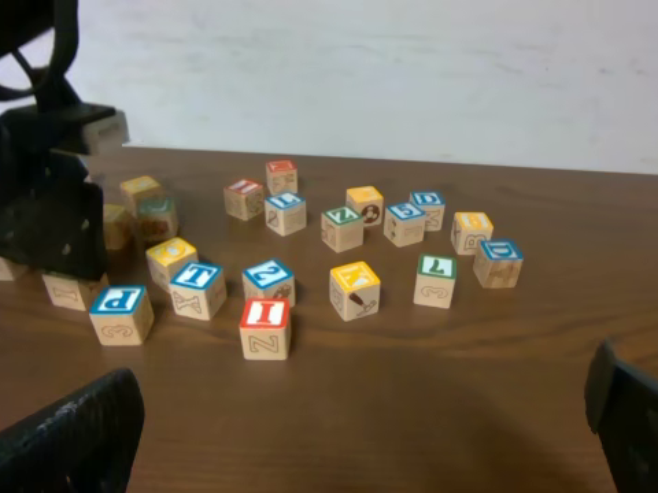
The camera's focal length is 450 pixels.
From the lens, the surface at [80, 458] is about 7.6 cm away.
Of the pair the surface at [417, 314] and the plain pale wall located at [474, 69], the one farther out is the plain pale wall located at [474, 69].
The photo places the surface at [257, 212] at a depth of 47.1 cm.
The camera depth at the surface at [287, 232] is 44.2 cm.
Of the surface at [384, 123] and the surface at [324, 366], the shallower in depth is the surface at [324, 366].
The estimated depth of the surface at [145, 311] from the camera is 32.4 cm.
